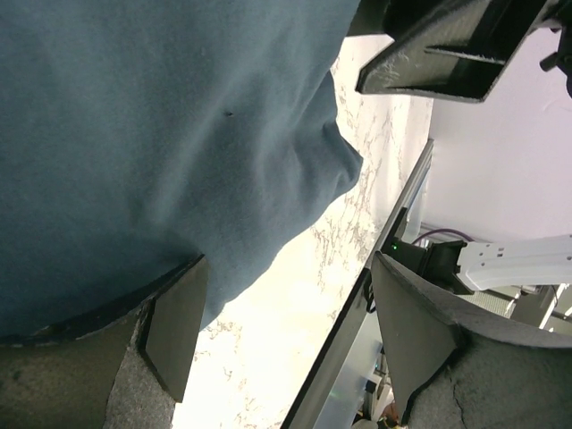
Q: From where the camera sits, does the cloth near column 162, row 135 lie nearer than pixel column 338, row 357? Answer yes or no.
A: yes
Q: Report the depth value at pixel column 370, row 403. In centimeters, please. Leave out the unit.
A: 100.4
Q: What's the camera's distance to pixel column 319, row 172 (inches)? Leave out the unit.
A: 7.4
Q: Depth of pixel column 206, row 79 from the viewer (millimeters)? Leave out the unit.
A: 108
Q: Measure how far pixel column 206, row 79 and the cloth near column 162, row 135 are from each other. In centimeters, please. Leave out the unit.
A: 2.2
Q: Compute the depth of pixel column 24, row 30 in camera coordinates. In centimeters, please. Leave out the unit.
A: 6.8
